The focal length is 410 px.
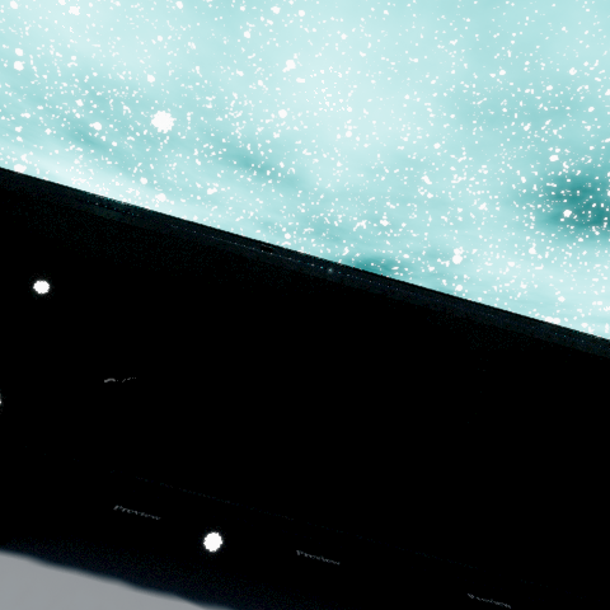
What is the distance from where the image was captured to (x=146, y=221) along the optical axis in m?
4.51

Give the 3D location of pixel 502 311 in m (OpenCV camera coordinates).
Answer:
(2.28, 0.07, 4.69)

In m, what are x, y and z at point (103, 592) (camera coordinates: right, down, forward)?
(-1.86, 2.65, 3.81)

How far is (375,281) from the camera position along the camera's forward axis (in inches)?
183

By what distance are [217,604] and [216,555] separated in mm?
952

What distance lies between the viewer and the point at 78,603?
3.59 m

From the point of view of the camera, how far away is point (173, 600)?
3.97 m

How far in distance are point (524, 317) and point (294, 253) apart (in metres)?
2.74

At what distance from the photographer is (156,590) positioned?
4055 mm

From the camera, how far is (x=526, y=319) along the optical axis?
4.70 meters

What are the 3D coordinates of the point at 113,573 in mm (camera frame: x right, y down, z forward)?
(-1912, 2681, 4120)

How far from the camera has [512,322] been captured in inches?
182

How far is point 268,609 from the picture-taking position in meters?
4.25

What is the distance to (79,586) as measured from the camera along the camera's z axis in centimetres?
381
